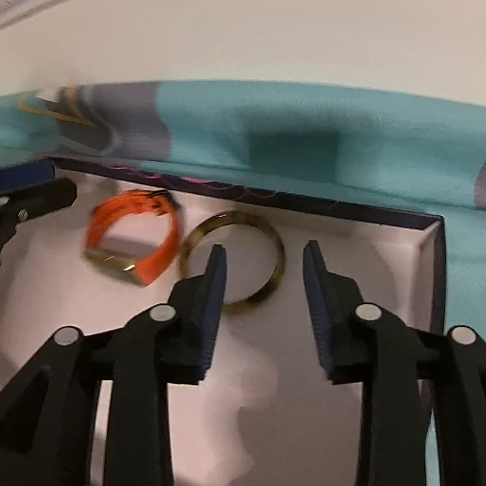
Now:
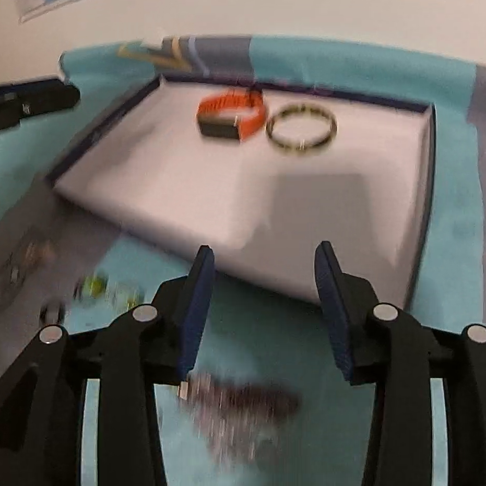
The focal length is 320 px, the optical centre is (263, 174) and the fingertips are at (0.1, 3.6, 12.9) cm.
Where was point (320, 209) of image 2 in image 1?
[278, 403]
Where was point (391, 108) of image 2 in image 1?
[369, 223]
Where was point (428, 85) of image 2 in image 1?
[421, 146]
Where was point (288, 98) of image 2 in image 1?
[209, 207]
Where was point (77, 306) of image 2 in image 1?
out of view
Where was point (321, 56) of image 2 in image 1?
[258, 110]
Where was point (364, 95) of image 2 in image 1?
[325, 203]
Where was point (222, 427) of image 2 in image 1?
out of view
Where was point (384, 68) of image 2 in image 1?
[357, 126]
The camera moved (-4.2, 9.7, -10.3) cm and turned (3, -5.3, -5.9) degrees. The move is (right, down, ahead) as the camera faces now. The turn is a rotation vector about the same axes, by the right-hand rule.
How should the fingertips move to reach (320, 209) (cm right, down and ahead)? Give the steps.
Same point in image 1: (278, 403)
Lens distortion: too large to triangulate
Depth by eye ≈ 21.9 cm
Right of the camera = (x - centre x) · depth / focal length = (320 - 263) · 21.9 / 320 = 3.9 cm
Down from the camera = (y - centre y) · depth / focal length = (209 - 174) · 21.9 / 320 = 2.4 cm
Offset = (right, down, depth) - fingertips = (3.9, 2.4, 21.9) - (0.1, 3.6, 12.9) = (3.8, -1.2, 9.0) cm
Between the fingers? no
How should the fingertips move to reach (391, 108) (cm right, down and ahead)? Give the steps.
Same point in image 1: (369, 223)
Lens distortion: large, but it has little effect on this depth
With the camera's turn undone = (369, 223) rotated by (-3, 5.3, 5.9) degrees = (397, 255)
Shift in y = 255 - 108 = 147 px
Pixels from centre = 255 - 174 = 81 px
Depth = (focal length · move down - pixels from centre · move ahead) / shift = (320 · 9.7 - 81 · (-10.3)) / 147 = (3104 - (-834.3)) / 147 = 3938.3 / 147 = 26.8 cm
Right of the camera ≈ 11.6 cm
Down from the camera ≈ -6.0 cm
Offset = (right, down, depth) - fingertips = (11.6, -6.0, 26.8) - (0.1, 3.6, 12.9) = (11.5, -9.6, 13.9) cm
Between the fingers? no
